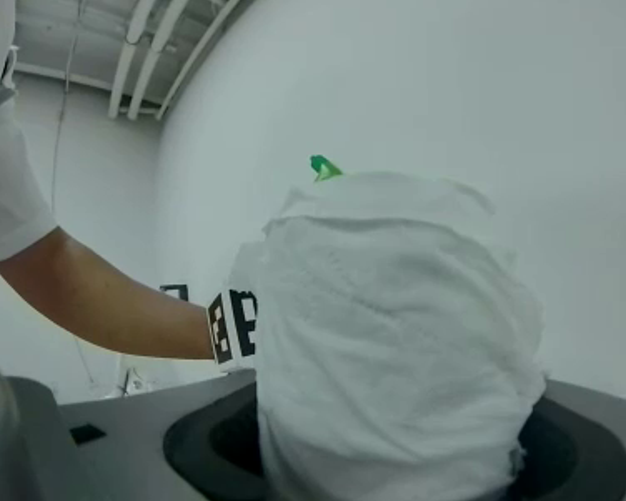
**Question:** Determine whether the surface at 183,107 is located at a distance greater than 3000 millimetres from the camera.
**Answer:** no

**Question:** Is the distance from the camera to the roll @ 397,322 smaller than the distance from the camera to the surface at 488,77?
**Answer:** yes

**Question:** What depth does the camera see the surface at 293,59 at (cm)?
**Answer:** 64.6 centimetres

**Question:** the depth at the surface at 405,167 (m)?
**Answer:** 0.372 metres

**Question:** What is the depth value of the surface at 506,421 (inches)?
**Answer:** 2.1 inches

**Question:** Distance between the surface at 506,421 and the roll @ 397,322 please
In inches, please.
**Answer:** 1.9 inches

